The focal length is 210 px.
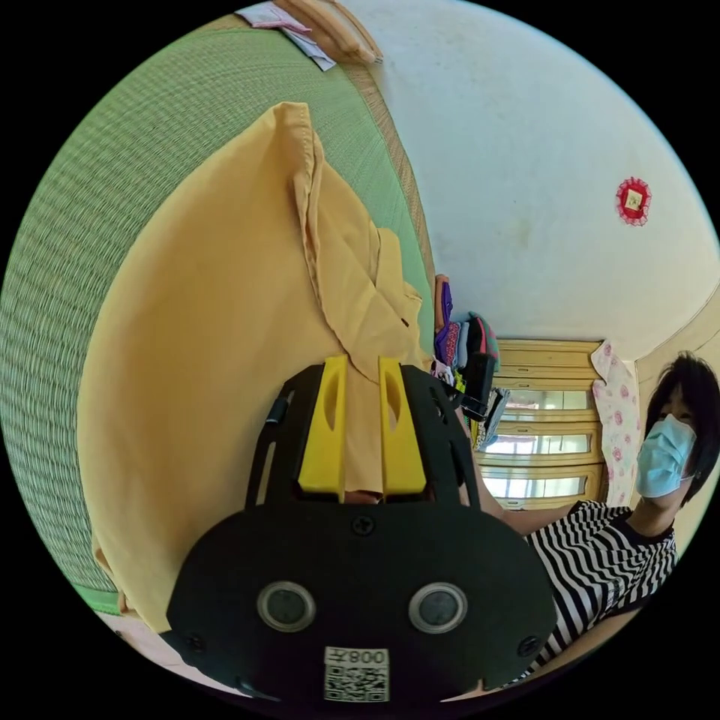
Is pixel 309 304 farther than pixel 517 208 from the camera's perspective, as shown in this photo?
No

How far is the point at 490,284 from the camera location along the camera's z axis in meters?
1.373

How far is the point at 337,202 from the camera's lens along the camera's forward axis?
209mm

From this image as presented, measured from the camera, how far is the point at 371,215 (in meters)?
0.345

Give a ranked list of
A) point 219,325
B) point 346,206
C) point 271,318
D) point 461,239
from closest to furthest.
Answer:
point 219,325 → point 271,318 → point 346,206 → point 461,239

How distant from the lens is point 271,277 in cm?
14.4

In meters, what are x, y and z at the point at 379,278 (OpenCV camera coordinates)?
(0.028, -0.131, 0.298)

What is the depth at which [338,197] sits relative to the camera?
20.9 cm

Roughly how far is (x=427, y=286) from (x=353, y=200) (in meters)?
0.832

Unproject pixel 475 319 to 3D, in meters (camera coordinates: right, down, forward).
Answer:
(1.067, -0.448, 1.775)

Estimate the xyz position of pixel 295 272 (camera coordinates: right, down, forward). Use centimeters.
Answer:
(-5.7, -8.1, 16.7)

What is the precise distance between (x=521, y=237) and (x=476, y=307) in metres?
0.881

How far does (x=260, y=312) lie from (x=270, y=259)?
44mm

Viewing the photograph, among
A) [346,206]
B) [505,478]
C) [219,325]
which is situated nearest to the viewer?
[219,325]

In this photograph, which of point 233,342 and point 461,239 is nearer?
point 233,342

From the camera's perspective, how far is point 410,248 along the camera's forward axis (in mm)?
640

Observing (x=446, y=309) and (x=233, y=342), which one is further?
(x=446, y=309)

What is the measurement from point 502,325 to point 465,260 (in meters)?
1.111

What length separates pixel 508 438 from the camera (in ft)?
6.466

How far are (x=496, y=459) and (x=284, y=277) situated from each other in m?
2.631

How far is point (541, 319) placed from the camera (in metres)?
1.619

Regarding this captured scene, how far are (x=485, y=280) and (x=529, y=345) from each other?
1.267 m

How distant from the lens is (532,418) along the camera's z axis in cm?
184.7
